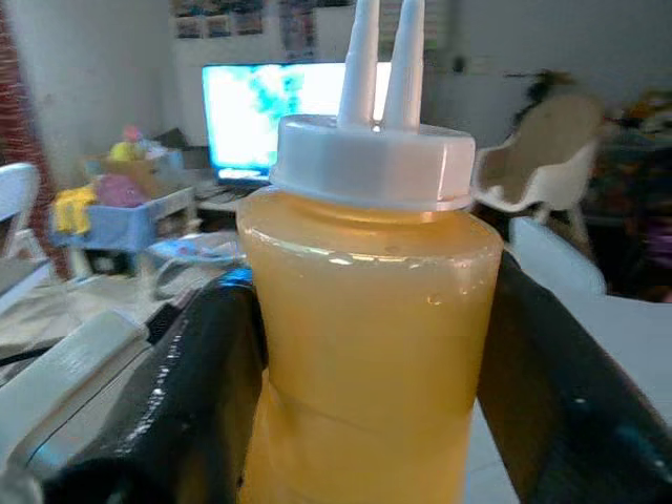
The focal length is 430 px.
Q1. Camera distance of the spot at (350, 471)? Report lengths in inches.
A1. 3

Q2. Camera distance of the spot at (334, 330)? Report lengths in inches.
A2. 3

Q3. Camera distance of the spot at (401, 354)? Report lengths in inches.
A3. 3

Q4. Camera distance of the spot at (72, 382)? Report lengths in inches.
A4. 4

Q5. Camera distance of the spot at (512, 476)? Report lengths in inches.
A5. 3

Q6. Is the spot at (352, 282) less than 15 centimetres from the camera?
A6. yep

